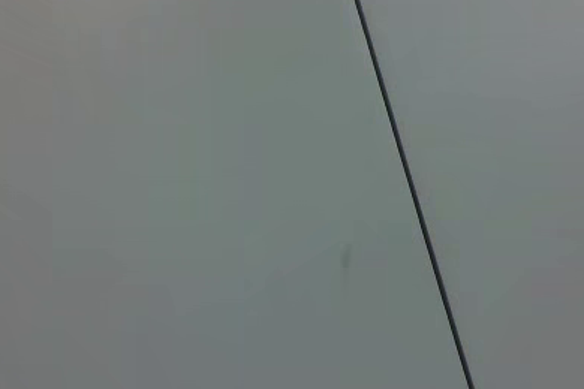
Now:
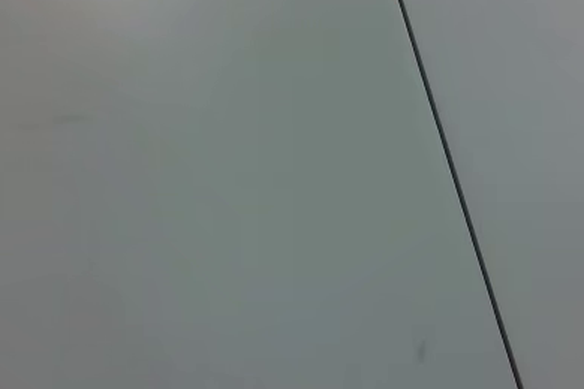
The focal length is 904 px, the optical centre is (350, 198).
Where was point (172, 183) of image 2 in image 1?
[87, 90]
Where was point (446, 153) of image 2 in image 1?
[374, 63]
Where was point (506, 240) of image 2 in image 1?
[432, 152]
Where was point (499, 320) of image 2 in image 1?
[423, 232]
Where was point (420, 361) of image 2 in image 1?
[342, 273]
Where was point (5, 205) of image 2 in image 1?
out of view
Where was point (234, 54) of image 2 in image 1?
out of view
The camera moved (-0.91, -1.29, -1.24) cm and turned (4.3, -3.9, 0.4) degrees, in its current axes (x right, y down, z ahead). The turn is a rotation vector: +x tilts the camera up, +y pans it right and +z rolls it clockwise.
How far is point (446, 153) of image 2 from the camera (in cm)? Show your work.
Same point in image 1: (374, 63)
Lens distortion: small
Corrected for the turn = (374, 63) rotated by (-4.3, 3.9, -0.4) degrees = (435, 131)
Disparity in y = 131 - 153 = -22 px
Pixels from centre = 131 - 198 = -67 px
Depth = (focal length * move down - pixels from centre * move ahead) / disparity = (904 * (-1.29) - (-67) * (-1.24)) / (-22) = (-1166.16 - 83.08) / (-22) = -1249.24 / (-22) = 56.8 cm
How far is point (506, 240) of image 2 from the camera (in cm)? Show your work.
Same point in image 1: (432, 152)
Lens distortion: small
Corrected for the turn = (432, 152) rotated by (-4.3, 3.9, -0.4) degrees = (494, 219)
Disparity in y = 219 - 240 = -21 px
Pixels from centre = 219 - 198 = 21 px
Depth = (focal length * move down - pixels from centre * move ahead) / disparity = (904 * (-1.29) - 21 * (-1.24)) / (-21) = (-1166.16 - (-26.04)) / (-21) = -1140.12 / (-21) = 54.3 cm
